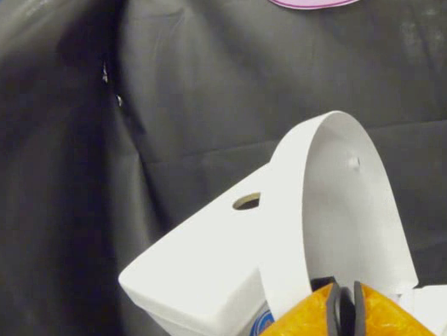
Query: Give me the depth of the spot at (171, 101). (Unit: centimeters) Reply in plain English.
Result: About 58.9cm from the camera.
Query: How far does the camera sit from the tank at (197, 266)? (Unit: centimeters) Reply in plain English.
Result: I'd say 20.8cm.
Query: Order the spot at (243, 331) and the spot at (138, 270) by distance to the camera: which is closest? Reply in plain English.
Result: The spot at (243, 331), I think.
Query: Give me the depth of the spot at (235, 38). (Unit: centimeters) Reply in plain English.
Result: Maybe 54.1cm.
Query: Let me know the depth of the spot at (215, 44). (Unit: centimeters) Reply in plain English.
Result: 55.4cm.
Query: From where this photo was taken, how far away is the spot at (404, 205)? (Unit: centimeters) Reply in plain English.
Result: That's 54.9cm.
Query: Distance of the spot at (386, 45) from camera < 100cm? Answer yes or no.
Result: Yes
